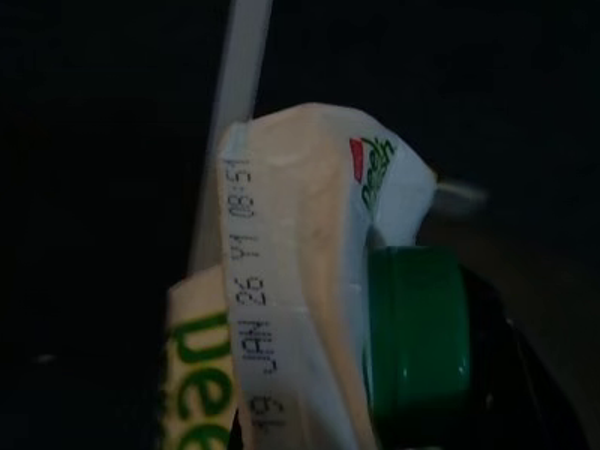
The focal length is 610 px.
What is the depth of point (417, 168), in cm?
10.9
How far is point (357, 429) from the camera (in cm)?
6.6
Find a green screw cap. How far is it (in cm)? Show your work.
Position in the image: (417, 360)
Edge pixels: (417, 248), (417, 444)
Apparent size = 444 − 248 = 196 px
Actual size ≈ 2.5 cm
Depth = focal length × actual size ÷ apparent size = 610 × 2.5 ÷ 196 = 7.8 cm
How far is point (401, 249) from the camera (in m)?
0.083
